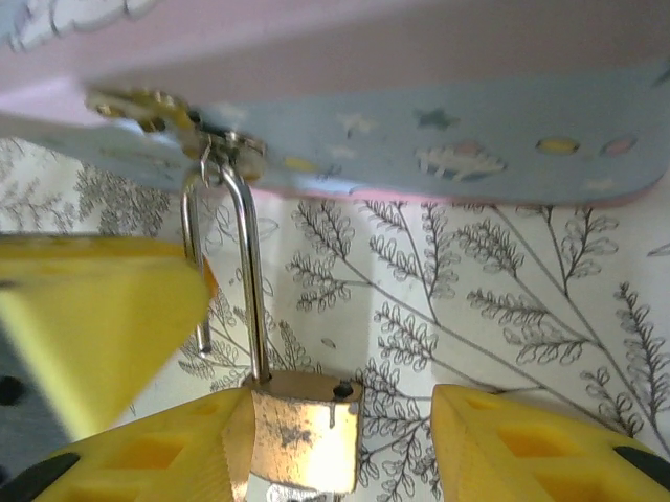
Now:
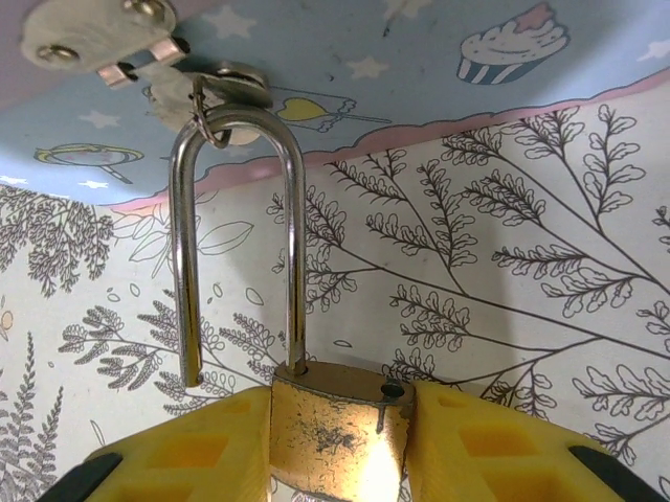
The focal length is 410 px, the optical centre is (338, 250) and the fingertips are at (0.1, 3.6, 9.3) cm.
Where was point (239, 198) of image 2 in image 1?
[270, 199]
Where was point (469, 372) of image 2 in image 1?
[426, 392]
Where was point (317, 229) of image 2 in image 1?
[328, 239]
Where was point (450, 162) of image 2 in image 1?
[450, 204]
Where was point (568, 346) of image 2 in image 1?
[515, 389]
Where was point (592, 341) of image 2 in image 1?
[536, 389]
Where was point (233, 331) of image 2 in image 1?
[245, 311]
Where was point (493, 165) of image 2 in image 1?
[486, 214]
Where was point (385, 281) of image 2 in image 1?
[374, 297]
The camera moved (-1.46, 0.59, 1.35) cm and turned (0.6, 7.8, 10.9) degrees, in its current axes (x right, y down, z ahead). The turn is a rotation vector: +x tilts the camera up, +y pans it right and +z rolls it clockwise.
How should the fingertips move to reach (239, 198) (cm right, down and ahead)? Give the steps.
Same point in image 1: (270, 199)
Lens distortion: small
Corrected for the turn = (270, 199) rotated by (-0.6, -7.8, -10.9) degrees = (203, 221)
Disparity in x = 203 − 239 = -36 px
Pixels from centre = 203 − 338 = -135 px
Depth = (focal length × move right − pixels from centre × move ahead) ÷ disparity = (410 × (-1.46) − (-135) × 1.35) ÷ (-36) = (-598.6 − (-182.25)) ÷ (-36) = -416.35 ÷ (-36) = 11.6 cm
Right of the camera = (x − centre x) × depth ÷ focal length = (239 − 338) × 11.6 ÷ 410 = -2.8 cm
Down from the camera = (y − centre y) × depth ÷ focal length = (198 − 250) × 11.6 ÷ 410 = -1.5 cm
From the fingertips = (right, down, depth) − fingertips = (-2.8, -1.5, 11.6) − (0.1, 3.6, 9.3) = (-2.9, -5.1, 2.3) cm
Would the fingertips close on that exact spot? no
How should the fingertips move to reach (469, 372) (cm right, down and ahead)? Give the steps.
Same point in image 1: (426, 392)
Lens distortion: small
Corrected for the turn = (426, 392) rotated by (-0.6, -7.8, -10.9) degrees = (394, 380)
Disparity in x = 394 − 469 = -75 px
Pixels from centre = 394 − 338 = 56 px
Depth = (focal length × move right − pixels from centre × move ahead) ÷ disparity = (410 × (-1.46) − 56 × 1.35) ÷ (-75) = (-598.6 − 75.6) ÷ (-75) = -674.2 ÷ (-75) = 9.0 cm
Right of the camera = (x − centre x) × depth ÷ focal length = (469 − 338) × 9.0 ÷ 410 = 2.9 cm
Down from the camera = (y − centre y) × depth ÷ focal length = (372 − 250) × 9.0 ÷ 410 = 2.7 cm
From the fingertips = (right, down, depth) − fingertips = (2.9, 2.7, 9.0) − (0.1, 3.6, 9.3) = (2.8, -0.9, -0.3) cm
Would the fingertips close on that exact spot? maybe
